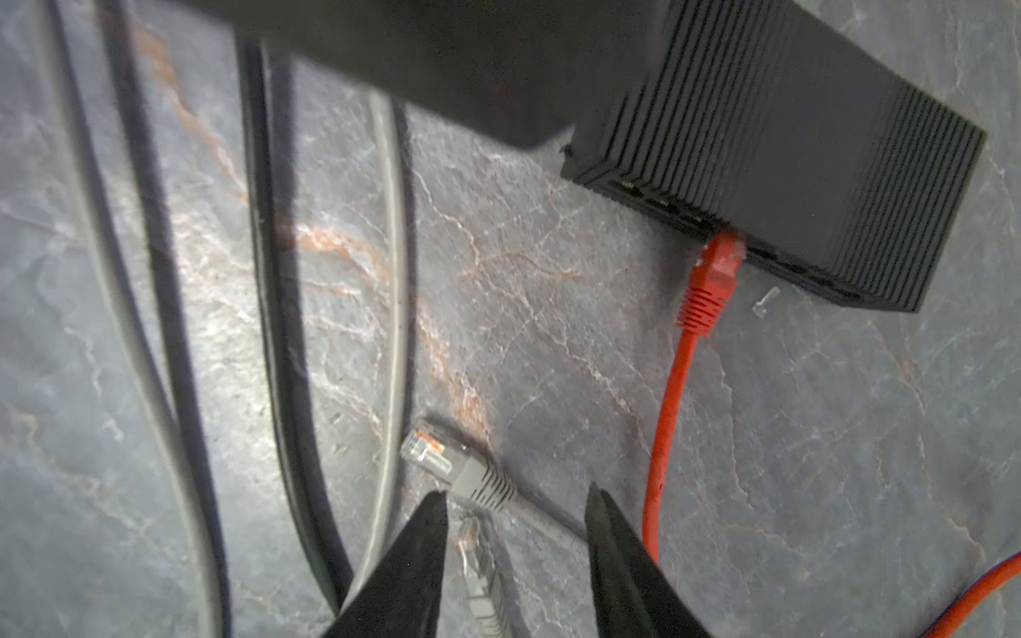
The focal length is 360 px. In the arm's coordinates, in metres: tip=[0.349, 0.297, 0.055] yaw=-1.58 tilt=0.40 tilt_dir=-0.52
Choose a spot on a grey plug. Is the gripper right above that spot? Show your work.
Grey plug: pixel (442, 459)
Where the gripper would land: (488, 435)
Error right in the picture ~ -0.018 m
Error up in the picture ~ -0.001 m
Picture right, in the arm's axes = (cos(yaw), sin(yaw)) = (cos(-1.58), sin(-1.58)) = (-0.009, -1.000)
Picture up, in the arm's axes = (-sin(yaw), cos(yaw)) = (1.000, -0.009)
Move = error right * picture right + error up * picture up = -0.018 * (-0.009, -1.000) + (-0.001) * (1.000, -0.009) = (-0.001, 0.018) m
Target = tip + move = (0.349, 0.297) + (-0.001, 0.018) = (0.348, 0.315) m
Length of the move = sqrt((-0.001)**2 + 0.018**2) = 0.018 m
Lined up (within 0.02 m)? 0.018 < 0.02, so yes
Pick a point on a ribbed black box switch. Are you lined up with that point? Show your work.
Ribbed black box switch: pixel (801, 138)
Where the gripper would land: (488, 435)
Error right in the picture ~ 0.097 m
Error up in the picture ~ 0.098 m
Picture right, in the arm's axes = (cos(yaw), sin(yaw)) = (cos(-1.58), sin(-1.58)) = (-0.009, -1.000)
Picture up, in the arm's axes = (-sin(yaw), cos(yaw)) = (1.000, -0.009)
Move = error right * picture right + error up * picture up = 0.097 * (-0.009, -1.000) + 0.098 * (1.000, -0.009) = (0.097, -0.098) m
Target = tip + move = (0.349, 0.297) + (0.097, -0.098) = (0.446, 0.199) m
Length of the move = sqrt(0.097**2 + (-0.098)**2) = 0.138 m
Lined up (within 0.02 m)? 0.138 >= 0.02, so no
